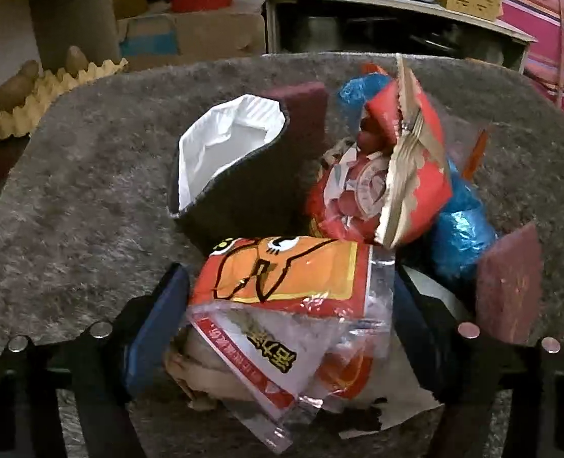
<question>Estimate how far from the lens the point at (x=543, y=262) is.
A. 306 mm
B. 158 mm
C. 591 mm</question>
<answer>B</answer>
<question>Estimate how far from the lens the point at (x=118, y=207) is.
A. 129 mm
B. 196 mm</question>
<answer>B</answer>
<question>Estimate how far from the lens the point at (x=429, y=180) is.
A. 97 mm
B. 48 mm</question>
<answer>A</answer>
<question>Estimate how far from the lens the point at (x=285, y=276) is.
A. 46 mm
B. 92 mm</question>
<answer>B</answer>
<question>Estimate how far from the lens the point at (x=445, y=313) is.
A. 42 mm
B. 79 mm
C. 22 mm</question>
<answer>B</answer>
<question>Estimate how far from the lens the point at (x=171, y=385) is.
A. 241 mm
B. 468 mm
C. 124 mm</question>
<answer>C</answer>
